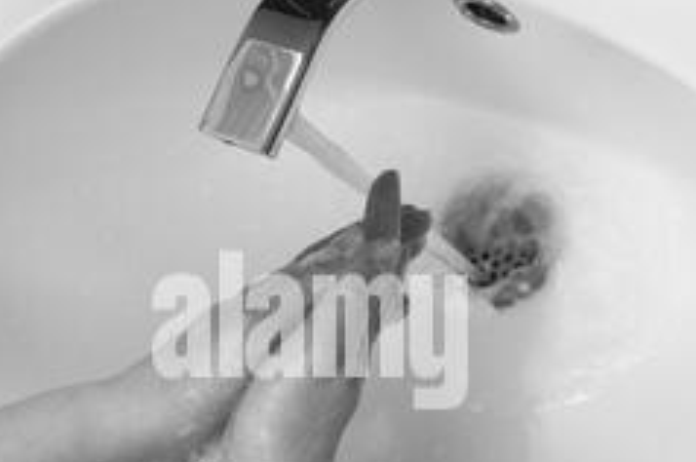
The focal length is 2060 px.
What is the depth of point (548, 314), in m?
0.975
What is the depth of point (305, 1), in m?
0.801
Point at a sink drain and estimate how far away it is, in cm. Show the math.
Position in the image: (504, 238)
Endpoints: (481, 179), (527, 296)
Size in the image = sqrt((527 - 481)**2 + (296 - 179)**2) = 126 px
True size ~ 6.1 cm
Distance from the camera = focal length * true size / size in the image = 2060 * 6.1 / 126 = 99.7 cm
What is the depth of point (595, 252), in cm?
97.2
